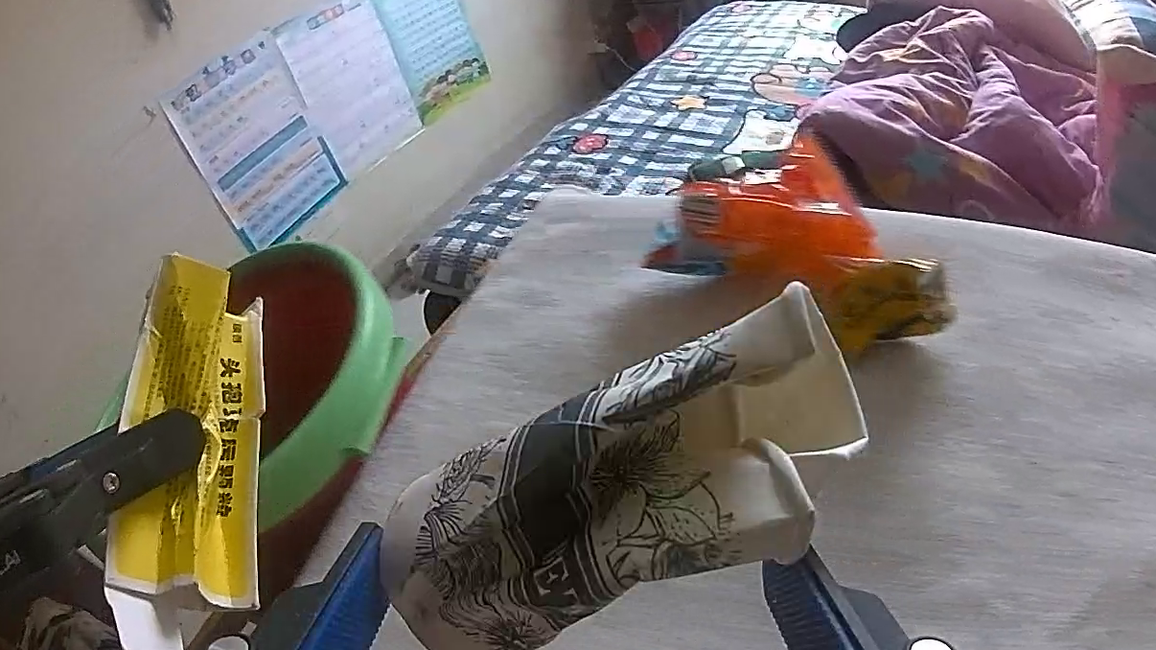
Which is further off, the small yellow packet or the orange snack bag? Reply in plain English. It's the orange snack bag.
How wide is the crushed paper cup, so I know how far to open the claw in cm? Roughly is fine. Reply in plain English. Around 4 cm, I'd say.
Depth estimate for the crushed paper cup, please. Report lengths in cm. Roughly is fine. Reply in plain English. I'd estimate 10 cm.
